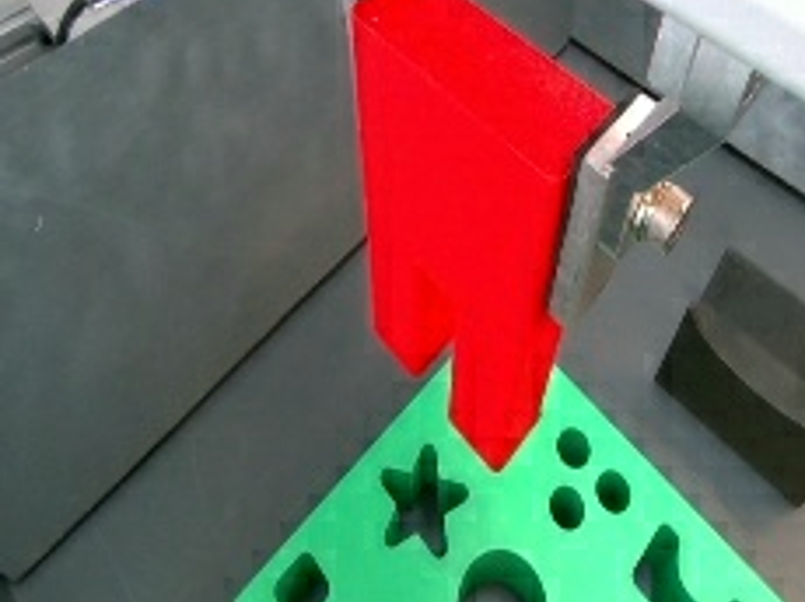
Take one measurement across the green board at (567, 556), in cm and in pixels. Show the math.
Actual size ≈ 28.2 cm
Edge pixels: (271, 556), (740, 556)
Size in the image = 740 - 271 = 469 px
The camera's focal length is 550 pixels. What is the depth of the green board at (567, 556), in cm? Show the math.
Depth = focal length · actual size / size in the image = 550 · 28.2 / 469 = 33.1 cm
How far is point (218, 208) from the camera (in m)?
0.425
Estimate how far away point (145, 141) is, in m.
0.391
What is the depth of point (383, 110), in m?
0.146
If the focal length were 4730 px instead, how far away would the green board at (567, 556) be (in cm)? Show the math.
Depth = focal length · actual size / size in the image = 4730 · 28.2 / 469 = 284.4 cm
